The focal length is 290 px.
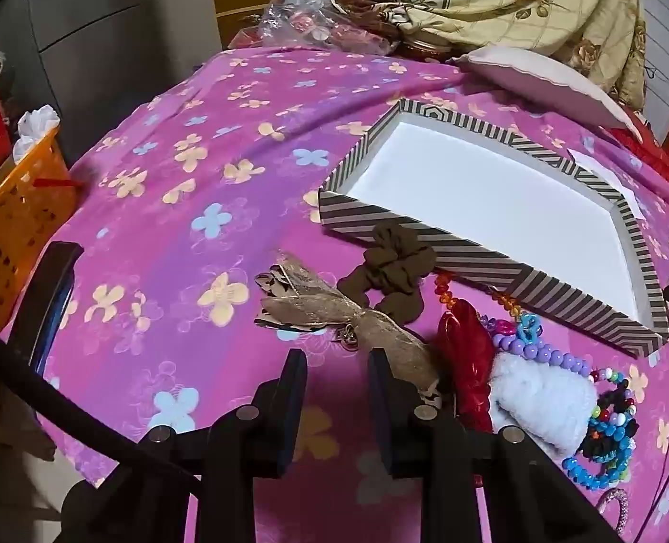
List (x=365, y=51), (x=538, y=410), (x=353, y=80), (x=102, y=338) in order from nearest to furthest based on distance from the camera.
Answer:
1. (x=538, y=410)
2. (x=102, y=338)
3. (x=353, y=80)
4. (x=365, y=51)

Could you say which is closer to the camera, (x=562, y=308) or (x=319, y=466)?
(x=319, y=466)

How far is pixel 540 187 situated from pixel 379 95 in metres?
0.250

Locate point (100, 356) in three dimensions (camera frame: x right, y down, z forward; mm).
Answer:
(-188, 66, 172)

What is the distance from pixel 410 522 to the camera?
4.56 inches

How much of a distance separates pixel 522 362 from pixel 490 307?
5.9cm

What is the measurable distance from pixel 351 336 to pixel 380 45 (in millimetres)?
824

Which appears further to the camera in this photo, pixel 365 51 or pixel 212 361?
pixel 365 51

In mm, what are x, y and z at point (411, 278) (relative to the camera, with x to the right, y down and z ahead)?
(46, 4, 173)

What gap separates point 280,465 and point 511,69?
583 millimetres

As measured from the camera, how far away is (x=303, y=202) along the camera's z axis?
254mm

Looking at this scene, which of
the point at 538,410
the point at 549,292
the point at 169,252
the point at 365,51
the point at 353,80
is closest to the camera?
the point at 538,410

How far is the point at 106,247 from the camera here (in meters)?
0.233

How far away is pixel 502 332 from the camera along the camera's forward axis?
0.166m

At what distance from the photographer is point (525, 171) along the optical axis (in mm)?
292

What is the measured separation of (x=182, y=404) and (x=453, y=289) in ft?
0.671

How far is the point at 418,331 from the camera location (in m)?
0.186

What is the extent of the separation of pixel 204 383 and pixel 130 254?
15.4cm

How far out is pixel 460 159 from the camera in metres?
0.295

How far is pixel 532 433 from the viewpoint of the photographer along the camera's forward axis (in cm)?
11.9

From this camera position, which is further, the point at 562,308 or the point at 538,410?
the point at 562,308

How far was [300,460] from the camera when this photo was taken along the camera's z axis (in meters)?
0.141

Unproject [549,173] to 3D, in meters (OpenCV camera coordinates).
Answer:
(0.274, -0.130, 0.287)
